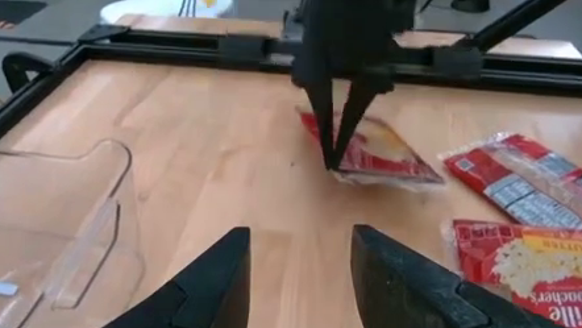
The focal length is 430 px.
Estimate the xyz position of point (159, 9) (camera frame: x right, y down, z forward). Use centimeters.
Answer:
(-41.9, -49.0, 134.2)

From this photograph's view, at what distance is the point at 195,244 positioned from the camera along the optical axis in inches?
14.05

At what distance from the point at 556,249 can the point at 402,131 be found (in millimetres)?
201

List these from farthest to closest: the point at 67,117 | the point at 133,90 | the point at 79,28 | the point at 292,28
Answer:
the point at 79,28 > the point at 292,28 > the point at 133,90 > the point at 67,117

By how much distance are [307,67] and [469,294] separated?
26.2 centimetres

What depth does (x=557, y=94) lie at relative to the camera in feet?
1.844

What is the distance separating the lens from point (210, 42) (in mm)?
621

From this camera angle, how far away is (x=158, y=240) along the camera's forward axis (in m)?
0.358

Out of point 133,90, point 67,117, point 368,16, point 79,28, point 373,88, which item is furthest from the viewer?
point 79,28

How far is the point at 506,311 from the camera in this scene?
6.4 cm

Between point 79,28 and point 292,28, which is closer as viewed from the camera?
point 292,28

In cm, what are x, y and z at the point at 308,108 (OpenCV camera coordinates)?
(2.0, -6.7, 52.3)

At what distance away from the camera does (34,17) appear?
280.8 centimetres

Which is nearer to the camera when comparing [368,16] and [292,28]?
[368,16]

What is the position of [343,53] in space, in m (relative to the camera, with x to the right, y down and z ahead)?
(0.035, -0.077, 0.302)

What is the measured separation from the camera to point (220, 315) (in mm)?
67

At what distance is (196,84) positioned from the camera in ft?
1.846

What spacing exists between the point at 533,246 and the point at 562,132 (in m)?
0.221

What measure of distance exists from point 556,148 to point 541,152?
0.162ft

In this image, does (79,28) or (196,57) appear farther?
(79,28)

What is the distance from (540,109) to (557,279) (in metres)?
0.282

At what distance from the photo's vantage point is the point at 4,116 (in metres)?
0.472

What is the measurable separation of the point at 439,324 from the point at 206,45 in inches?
23.97
